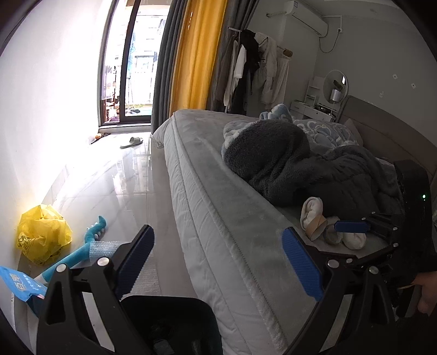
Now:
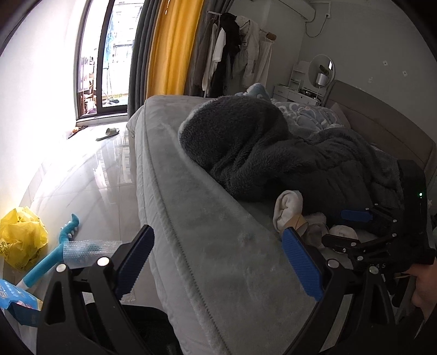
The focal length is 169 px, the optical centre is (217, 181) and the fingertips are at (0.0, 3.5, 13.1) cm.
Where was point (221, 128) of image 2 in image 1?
[262, 147]
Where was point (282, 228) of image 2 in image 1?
[306, 226]
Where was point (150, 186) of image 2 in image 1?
[198, 191]
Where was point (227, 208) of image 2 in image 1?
[266, 210]
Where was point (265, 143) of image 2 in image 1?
[295, 160]
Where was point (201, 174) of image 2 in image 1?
[242, 183]
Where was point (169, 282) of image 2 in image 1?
[220, 269]
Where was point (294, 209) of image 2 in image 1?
[316, 211]
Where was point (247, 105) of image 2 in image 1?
[281, 129]
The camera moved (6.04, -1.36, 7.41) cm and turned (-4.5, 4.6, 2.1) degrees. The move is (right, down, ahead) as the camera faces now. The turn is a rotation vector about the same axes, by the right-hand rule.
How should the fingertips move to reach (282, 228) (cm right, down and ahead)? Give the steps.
In image 1: (306, 226)
Lens distortion: too large to triangulate
Depth ≈ 24.0 cm
Right of the camera ≈ 10.2 cm
Down from the camera ≈ 7.3 cm
From the fingertips = (right, down, depth) - fingertips = (10.2, 7.3, 24.0) - (0.0, 3.5, 13.1) = (10.2, 3.8, 10.9) cm
Between the fingers? no
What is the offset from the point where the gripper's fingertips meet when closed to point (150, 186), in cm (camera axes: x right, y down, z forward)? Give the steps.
In image 1: (198, 191)
Lens distortion: too large to triangulate
Depth ≈ 33.9 cm
Right of the camera ≈ -14.1 cm
Down from the camera ≈ 1.1 cm
From the fingertips = (right, down, depth) - fingertips = (-14.1, 1.1, 33.9) - (0.0, 3.5, 13.1) = (-14.1, -2.4, 20.8) cm
Between the fingers? no
